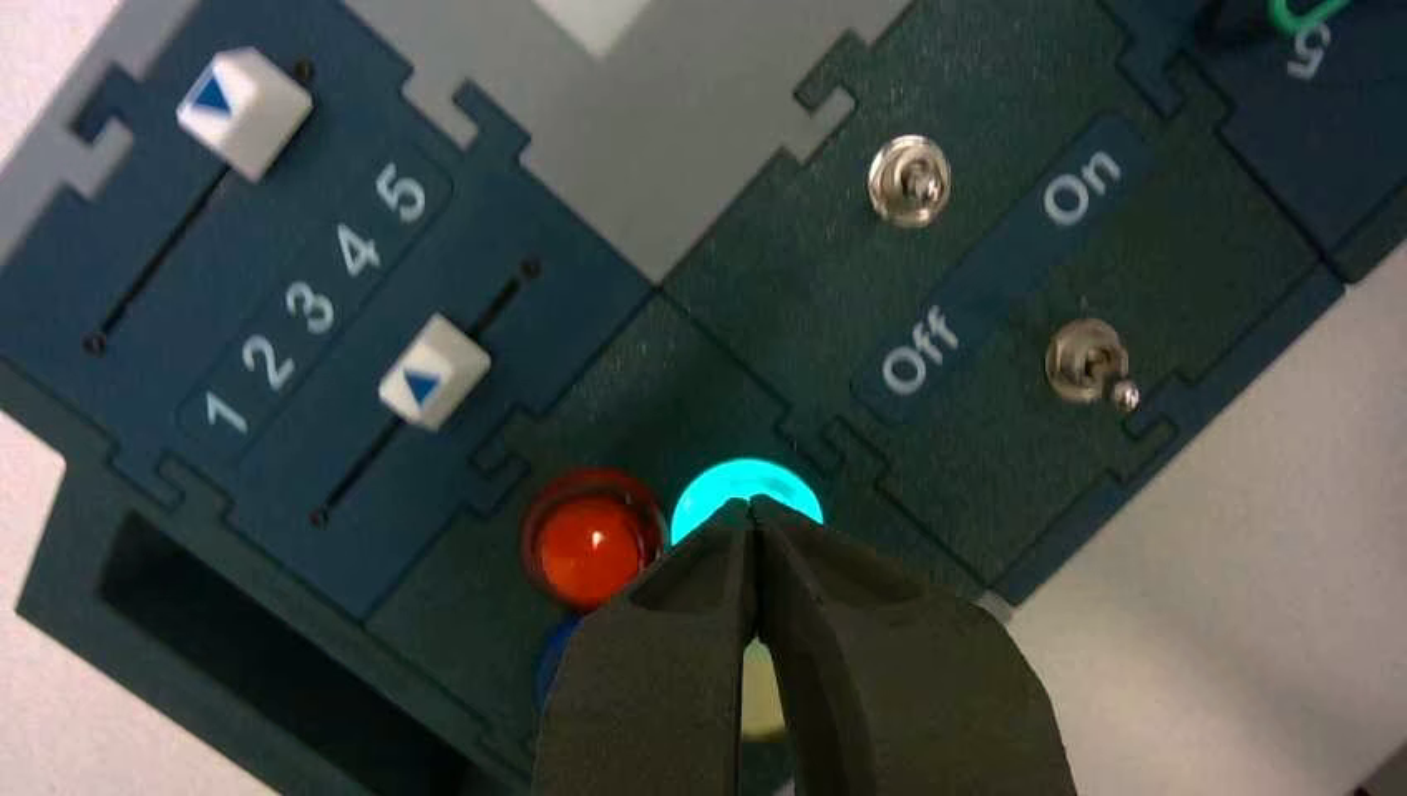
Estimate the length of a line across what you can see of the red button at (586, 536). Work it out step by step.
Actual span: about 2.9 cm
Endpoints: (539, 584), (639, 484)
Apparent span = sqrt((639 - 539)^2 + (584 - 484)^2) = 141 px
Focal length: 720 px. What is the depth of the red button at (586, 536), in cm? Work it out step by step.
Distance from the camera = focal length * actual span / apparent span = 720 * 2.9 / 141 = 14.8 cm
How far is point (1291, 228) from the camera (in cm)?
14.9
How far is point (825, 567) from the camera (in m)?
0.10
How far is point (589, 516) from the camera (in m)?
0.15
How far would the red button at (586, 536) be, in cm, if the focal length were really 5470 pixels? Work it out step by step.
Distance from the camera = focal length * actual span / apparent span = 5470 * 2.9 / 141 = 112.5 cm
